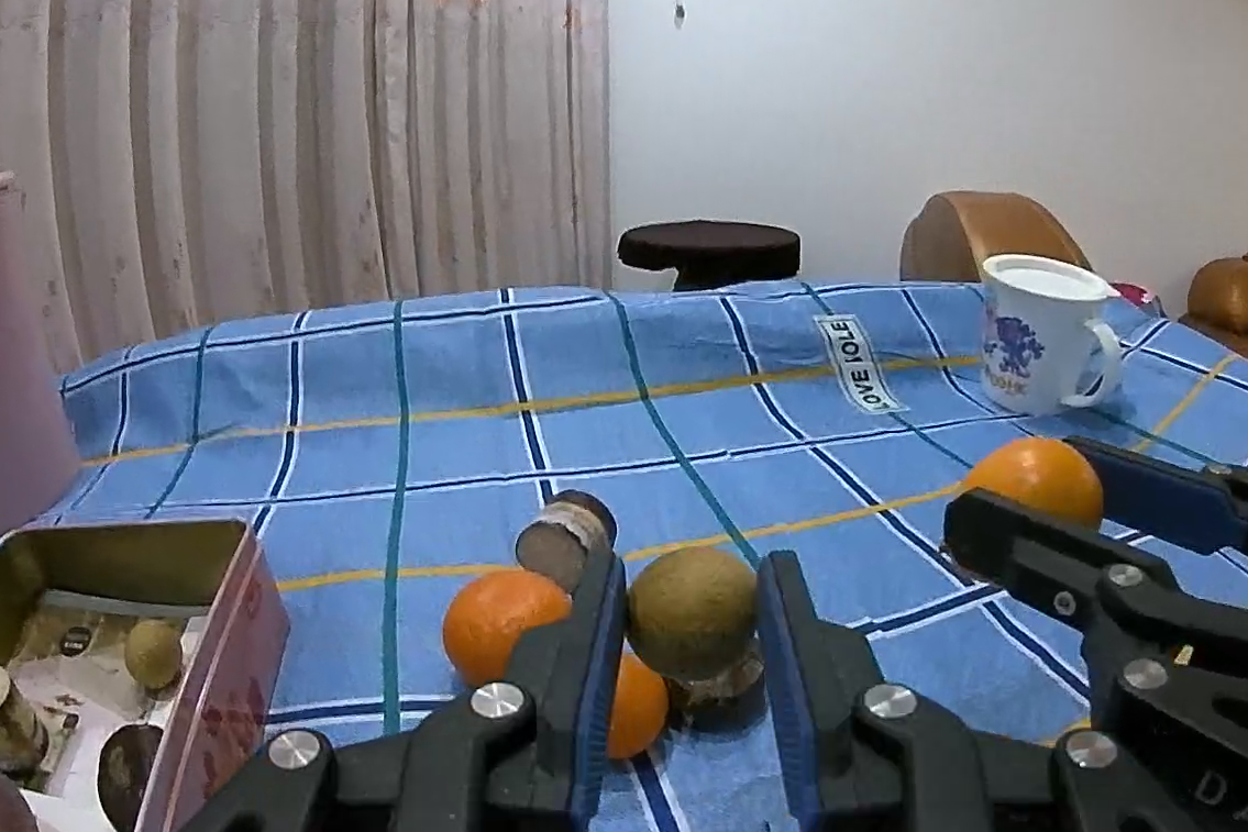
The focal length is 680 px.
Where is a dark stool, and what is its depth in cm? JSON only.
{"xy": [710, 253], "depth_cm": 207.8}
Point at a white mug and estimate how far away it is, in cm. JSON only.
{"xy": [1040, 308], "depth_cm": 40.2}
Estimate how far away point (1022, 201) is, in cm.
143.3
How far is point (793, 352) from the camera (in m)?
0.465
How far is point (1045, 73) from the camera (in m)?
2.085
